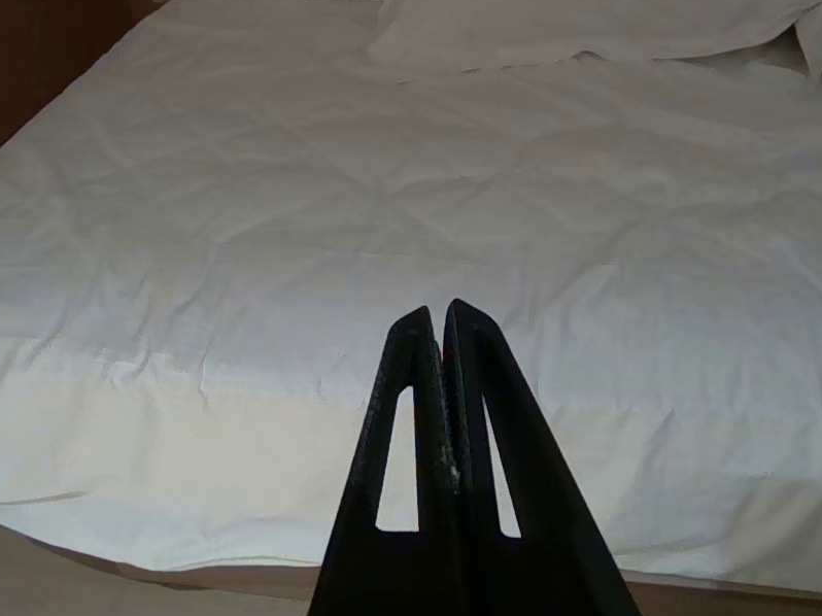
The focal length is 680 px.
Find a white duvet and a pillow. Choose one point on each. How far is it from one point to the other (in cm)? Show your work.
White duvet: pixel (738, 238), depth ≈ 65.5 cm
Pillow: pixel (458, 22), depth ≈ 96.7 cm
Gap across the image ≈ 43.5 cm
Depth gap = 96.7 − 65.5 = 31.2 cm
Straight-line distance = √(gap across the image² + depth gap²) = √(43.5² + 31.2²) = 53.5 cm
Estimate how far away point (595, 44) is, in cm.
96.9
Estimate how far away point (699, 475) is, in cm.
56.6
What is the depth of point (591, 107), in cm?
87.2
